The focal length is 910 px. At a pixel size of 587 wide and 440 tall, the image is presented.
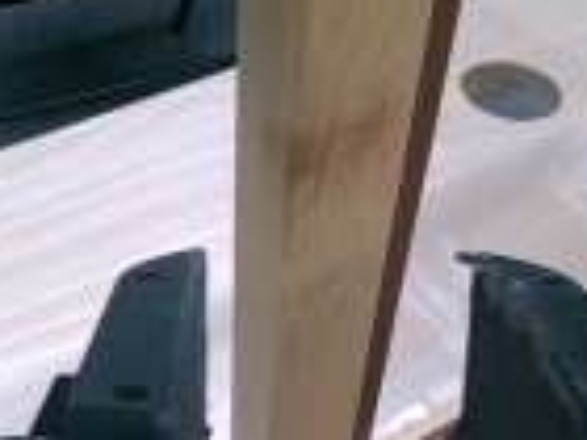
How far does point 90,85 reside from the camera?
4.814 feet

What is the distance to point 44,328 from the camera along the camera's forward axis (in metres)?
0.329

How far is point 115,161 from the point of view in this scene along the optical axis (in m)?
0.401

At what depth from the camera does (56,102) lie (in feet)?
4.559

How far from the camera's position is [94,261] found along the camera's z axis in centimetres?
35.5

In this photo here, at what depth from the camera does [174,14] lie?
162.2 centimetres

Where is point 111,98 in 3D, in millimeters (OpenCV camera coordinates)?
(-287, -188, 1434)

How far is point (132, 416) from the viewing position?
0.248 feet

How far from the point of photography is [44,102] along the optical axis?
4.681 ft

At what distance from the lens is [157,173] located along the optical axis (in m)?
0.396
